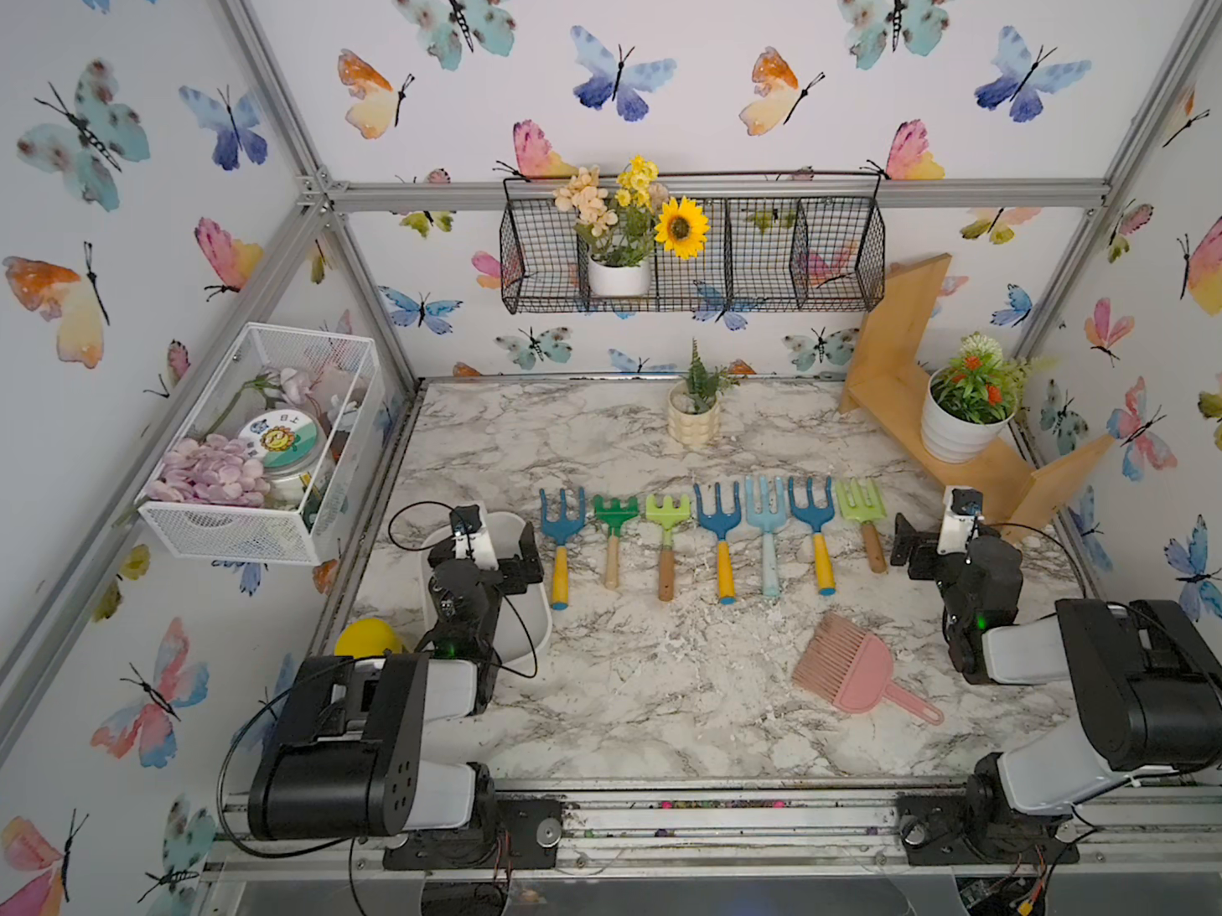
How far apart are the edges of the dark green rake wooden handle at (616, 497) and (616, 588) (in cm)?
15.3
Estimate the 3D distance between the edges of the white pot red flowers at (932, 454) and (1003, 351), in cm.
18.3
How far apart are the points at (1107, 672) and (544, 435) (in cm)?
90.7
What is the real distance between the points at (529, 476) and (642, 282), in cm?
39.2
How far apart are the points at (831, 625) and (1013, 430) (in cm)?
55.6
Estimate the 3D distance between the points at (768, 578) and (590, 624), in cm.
27.4
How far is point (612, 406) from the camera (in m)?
1.198
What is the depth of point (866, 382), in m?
1.124
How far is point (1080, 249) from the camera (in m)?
1.011
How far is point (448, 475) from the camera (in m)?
1.094
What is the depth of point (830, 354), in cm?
123.6
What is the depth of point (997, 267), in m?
1.049
